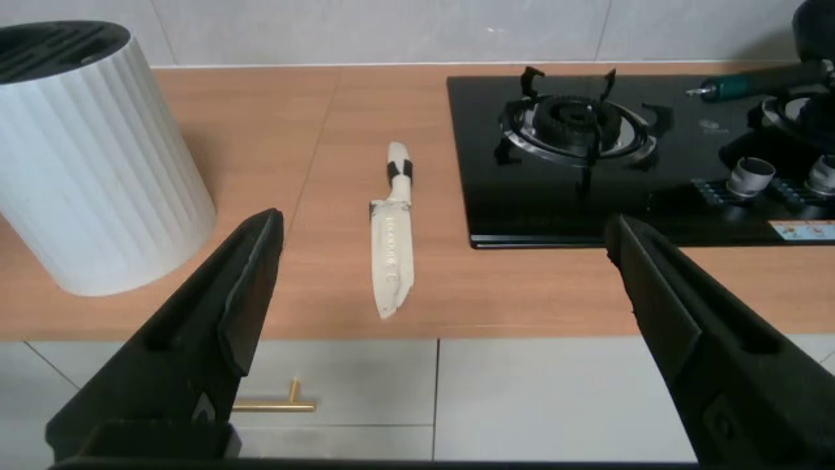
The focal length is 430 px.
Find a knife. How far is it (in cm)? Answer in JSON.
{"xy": [393, 235], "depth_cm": 43.7}
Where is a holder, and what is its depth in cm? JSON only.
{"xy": [90, 156], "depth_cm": 32.5}
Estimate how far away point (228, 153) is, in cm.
56.2
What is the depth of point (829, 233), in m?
0.450
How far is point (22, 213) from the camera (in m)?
0.344
